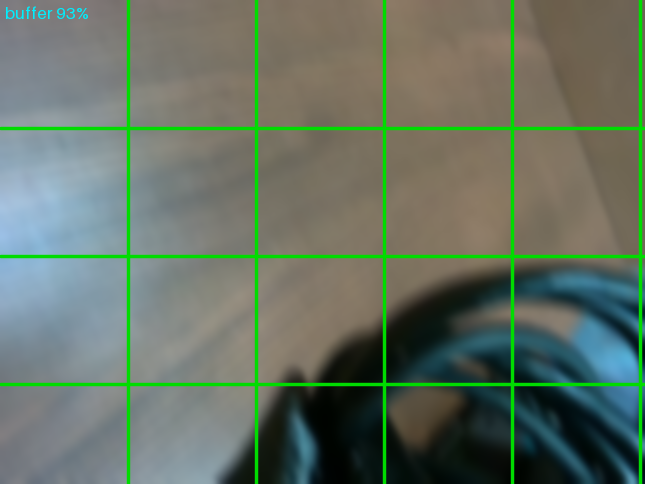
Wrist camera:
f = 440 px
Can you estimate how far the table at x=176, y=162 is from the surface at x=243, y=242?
7.6 centimetres
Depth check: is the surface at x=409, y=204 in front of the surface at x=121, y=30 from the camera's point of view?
No
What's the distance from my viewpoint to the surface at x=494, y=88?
58.7 centimetres
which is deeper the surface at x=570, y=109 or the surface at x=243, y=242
The surface at x=570, y=109
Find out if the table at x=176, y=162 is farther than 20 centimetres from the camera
Yes
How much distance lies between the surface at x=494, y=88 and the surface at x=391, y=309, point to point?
36.6 centimetres
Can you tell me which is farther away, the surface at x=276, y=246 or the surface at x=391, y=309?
The surface at x=391, y=309
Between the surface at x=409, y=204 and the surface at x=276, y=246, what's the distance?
16.5 centimetres
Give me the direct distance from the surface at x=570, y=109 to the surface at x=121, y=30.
68.8 centimetres
